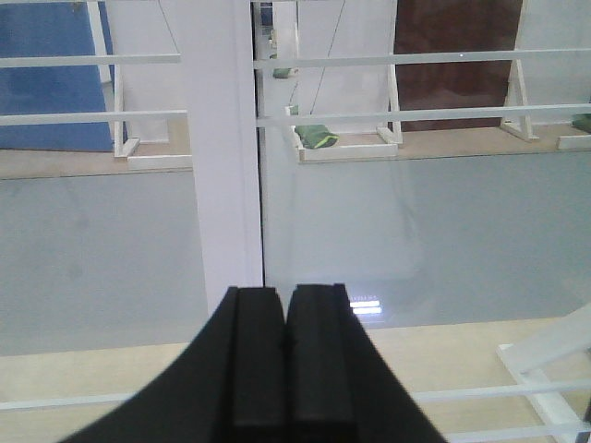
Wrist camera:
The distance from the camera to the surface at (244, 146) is 20.4 in.
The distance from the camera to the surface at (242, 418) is 2.9 in.
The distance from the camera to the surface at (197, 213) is 22.6 in.
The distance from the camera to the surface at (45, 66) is 20.5 in.
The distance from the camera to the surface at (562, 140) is 22.5 in.
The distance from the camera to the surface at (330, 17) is 19.1 in.
